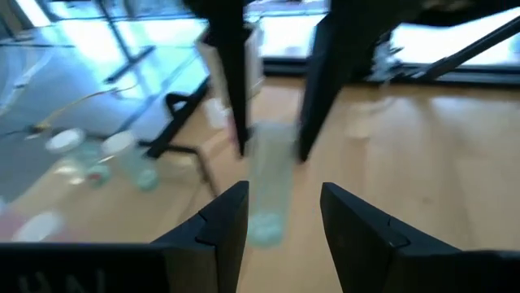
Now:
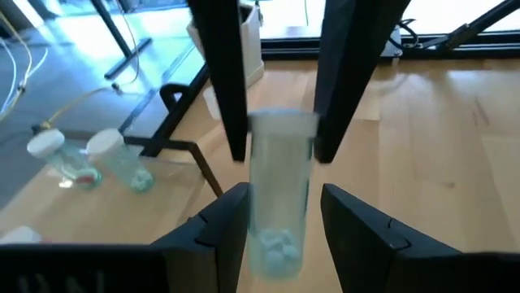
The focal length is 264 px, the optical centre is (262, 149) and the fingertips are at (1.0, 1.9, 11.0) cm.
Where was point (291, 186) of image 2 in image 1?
[283, 182]
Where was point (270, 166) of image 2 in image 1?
[267, 167]
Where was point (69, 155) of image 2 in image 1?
[82, 154]
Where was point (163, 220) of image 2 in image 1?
[165, 217]
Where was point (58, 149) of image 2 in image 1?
[74, 147]
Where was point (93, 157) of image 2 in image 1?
[106, 156]
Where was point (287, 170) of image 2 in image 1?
[281, 169]
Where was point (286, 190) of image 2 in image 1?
[279, 184]
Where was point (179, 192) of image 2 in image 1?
[181, 192]
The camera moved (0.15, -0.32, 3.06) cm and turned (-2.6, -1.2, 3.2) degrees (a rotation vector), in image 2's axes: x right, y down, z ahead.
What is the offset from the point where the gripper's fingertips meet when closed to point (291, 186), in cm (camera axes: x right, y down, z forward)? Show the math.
In image 1: (283, 182)
Lens distortion: small
Corrected for the turn = (283, 182) rotated by (2.6, 1.2, -3.2) degrees = (290, 169)
Shift in y = 169 - 186 = -17 px
Pixels from centre = 169 - 149 = 20 px
Depth = (focal length * move down - pixels from centre * move ahead) / shift = (264 * (-0.32) - 20 * 3.06) / (-17) = (-84.48 - 61.2) / (-17) = -145.68 / (-17) = 8.6 cm
Right of the camera = (x - centre x) * depth / focal length = (291 - 262) * 8.6 / 264 = 0.9 cm
Down from the camera = (y - centre y) * depth / focal length = (186 - 149) * 8.6 / 264 = 1.2 cm
From the fingertips = (right, down, depth) - fingertips = (0.9, 1.2, 8.6) - (1.0, 1.9, 11.0) = (-0.1, -0.7, -2.4) cm
Is that point where the fingertips would close? maybe
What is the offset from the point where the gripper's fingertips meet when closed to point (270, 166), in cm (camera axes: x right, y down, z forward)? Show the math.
In image 1: (267, 167)
Lens distortion: small
Corrected for the turn = (267, 167) rotated by (2.6, 1.2, -3.2) degrees = (273, 155)
Shift in y = 155 - 166 = -11 px
Pixels from centre = 155 - 149 = 6 px
Depth = (focal length * move down - pixels from centre * move ahead) / shift = (264 * (-0.32) - 6 * 3.06) / (-11) = (-84.48 - 18.36) / (-11) = -102.84 / (-11) = 9.3 cm
Right of the camera = (x - centre x) * depth / focal length = (270 - 262) * 9.3 / 264 = 0.3 cm
Down from the camera = (y - centre y) * depth / focal length = (166 - 149) * 9.3 / 264 = 0.6 cm
From the fingertips = (right, down, depth) - fingertips = (0.3, 0.6, 9.3) - (1.0, 1.9, 11.0) = (-0.7, -1.3, -1.7) cm
Is that point where the fingertips would close? maybe
